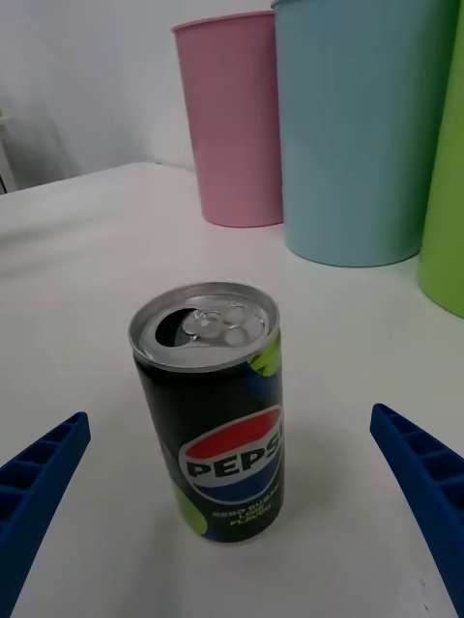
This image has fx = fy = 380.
### At what distance from the camera does the light blue bin at (362, 108) appear, in cm?
It's roughly 29.5 centimeters from the lens.

### gripper aperture needed for the can at (212, 377), in cm?
4.6 centimeters, roughly.

### Give me the depth of the pink bin at (229, 80). Use cm.
Estimated at 39.7 centimeters.

### how far is it the pink bin at (229, 80) to the light blue bin at (362, 108)
Use cm.
Close to 16.8 centimeters.

